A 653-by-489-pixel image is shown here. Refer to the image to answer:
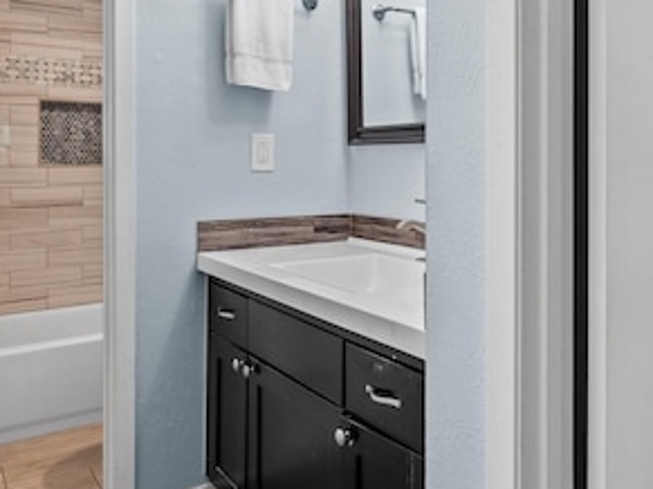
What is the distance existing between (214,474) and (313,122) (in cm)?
120

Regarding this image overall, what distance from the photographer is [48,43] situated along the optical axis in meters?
3.38

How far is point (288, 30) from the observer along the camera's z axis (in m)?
2.24

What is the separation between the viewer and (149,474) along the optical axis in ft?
7.43

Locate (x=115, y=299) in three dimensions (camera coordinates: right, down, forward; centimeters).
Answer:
(-59, 15, 214)

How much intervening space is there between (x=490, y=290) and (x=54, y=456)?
2.33m

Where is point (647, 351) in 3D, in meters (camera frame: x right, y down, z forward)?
(0.48, 0.16, 0.94)

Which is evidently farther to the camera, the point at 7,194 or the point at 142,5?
the point at 7,194

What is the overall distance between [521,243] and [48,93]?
3078mm

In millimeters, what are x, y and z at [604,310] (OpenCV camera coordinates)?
(387, 94, 881)

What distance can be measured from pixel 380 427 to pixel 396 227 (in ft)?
3.27

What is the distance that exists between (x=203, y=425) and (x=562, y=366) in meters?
1.63

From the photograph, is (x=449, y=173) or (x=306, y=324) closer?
(x=449, y=173)

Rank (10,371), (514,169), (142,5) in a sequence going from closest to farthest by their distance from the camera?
(514,169)
(142,5)
(10,371)

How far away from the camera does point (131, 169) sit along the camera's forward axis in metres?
2.11

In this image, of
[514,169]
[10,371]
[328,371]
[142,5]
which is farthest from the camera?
[10,371]

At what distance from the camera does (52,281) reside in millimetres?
3478

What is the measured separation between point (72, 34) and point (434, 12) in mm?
2867

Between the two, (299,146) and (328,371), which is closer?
(328,371)

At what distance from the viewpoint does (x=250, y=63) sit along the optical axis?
86.8 inches

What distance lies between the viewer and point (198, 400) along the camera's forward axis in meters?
2.31

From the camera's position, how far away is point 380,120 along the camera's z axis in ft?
7.54

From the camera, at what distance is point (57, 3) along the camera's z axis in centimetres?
337
